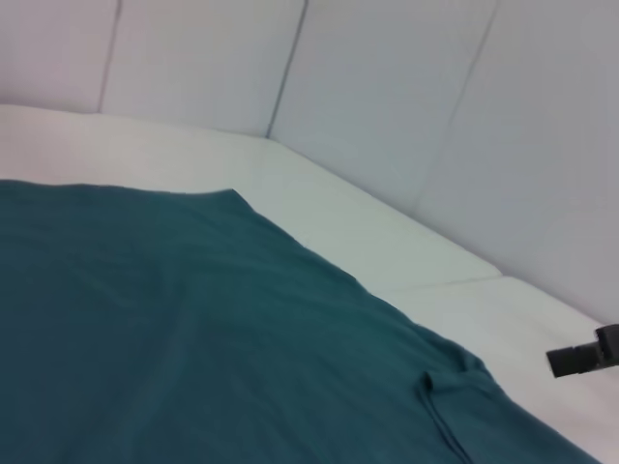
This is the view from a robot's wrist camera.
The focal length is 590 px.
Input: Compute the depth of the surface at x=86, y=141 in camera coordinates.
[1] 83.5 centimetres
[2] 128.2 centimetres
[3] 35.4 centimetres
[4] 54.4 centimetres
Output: 1
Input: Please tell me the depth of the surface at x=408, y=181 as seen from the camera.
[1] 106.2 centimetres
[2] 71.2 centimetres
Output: 1
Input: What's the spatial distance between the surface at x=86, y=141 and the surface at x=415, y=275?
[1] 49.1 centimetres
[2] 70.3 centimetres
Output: 1
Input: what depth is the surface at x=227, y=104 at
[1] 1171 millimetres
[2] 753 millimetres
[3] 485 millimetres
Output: 1
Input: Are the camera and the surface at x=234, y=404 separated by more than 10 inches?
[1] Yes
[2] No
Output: 1
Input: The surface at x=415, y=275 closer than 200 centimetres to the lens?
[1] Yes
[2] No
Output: 1
